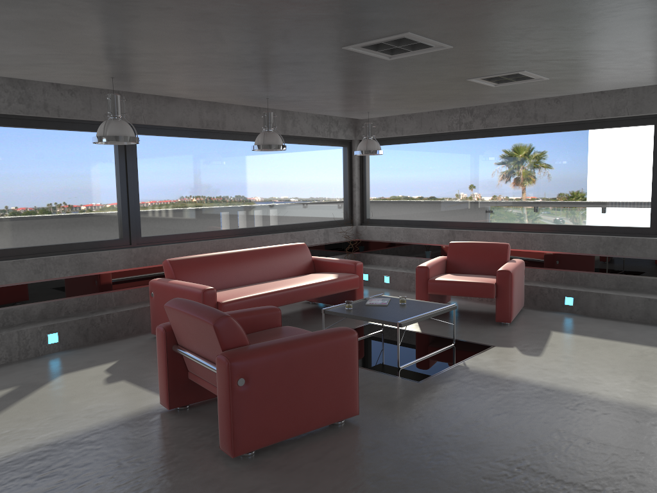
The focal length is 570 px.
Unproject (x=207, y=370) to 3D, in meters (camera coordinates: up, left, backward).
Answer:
(-0.86, 0.84, -3.93)

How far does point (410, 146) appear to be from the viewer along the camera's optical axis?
9.35 metres

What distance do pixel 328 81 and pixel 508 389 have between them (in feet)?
10.3

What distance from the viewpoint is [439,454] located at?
3.54m

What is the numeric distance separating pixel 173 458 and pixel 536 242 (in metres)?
5.97

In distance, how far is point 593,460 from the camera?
11.2 ft

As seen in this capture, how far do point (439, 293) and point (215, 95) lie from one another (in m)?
3.46

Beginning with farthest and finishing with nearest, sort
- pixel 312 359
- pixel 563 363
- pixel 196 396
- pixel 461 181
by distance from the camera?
pixel 461 181 > pixel 563 363 > pixel 196 396 > pixel 312 359

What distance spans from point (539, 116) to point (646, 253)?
2240mm

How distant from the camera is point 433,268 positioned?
718cm

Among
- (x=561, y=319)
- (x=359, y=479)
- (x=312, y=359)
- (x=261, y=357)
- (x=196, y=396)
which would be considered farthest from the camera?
(x=561, y=319)

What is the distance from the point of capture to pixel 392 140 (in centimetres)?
951

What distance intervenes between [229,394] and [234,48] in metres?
2.34

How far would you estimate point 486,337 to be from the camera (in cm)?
618

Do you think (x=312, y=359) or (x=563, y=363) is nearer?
(x=312, y=359)

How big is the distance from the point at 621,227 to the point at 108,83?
20.5 ft

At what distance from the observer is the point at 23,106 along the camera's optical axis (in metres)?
5.87

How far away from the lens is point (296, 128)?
8784 millimetres

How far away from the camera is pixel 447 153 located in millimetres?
8902

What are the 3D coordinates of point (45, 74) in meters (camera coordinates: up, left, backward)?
(1.44, 2.37, -4.76)

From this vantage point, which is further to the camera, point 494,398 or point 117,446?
point 494,398

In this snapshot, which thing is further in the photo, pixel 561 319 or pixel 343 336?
pixel 561 319

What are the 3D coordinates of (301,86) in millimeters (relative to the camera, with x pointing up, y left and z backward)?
(1558, 259, -5537)
